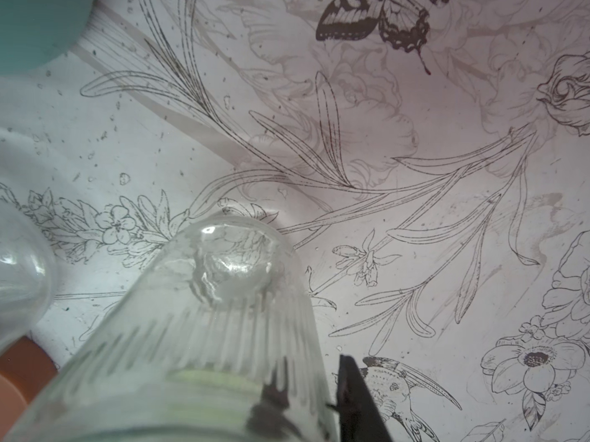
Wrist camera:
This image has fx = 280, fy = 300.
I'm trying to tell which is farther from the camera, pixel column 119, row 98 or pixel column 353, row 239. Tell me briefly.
My answer is pixel column 353, row 239.
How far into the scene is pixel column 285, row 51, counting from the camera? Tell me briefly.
It's about 5.8 inches away.
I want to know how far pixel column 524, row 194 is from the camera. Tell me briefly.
It's 7.1 inches away.
